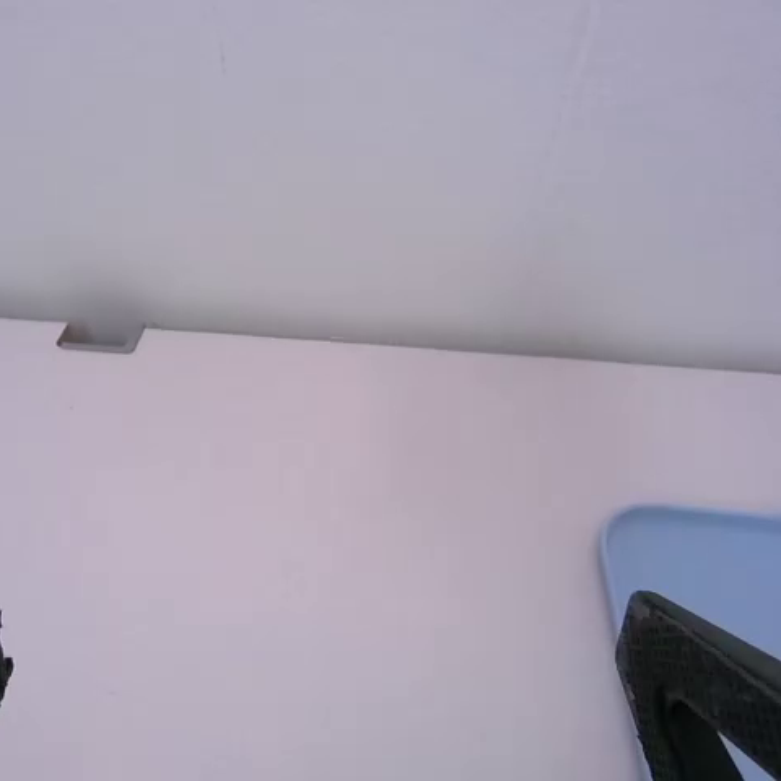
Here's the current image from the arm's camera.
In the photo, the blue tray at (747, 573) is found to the right of the gripper.
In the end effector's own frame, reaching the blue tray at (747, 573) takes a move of 24.5 cm to the right, 17.0 cm down and 20.6 cm forward.
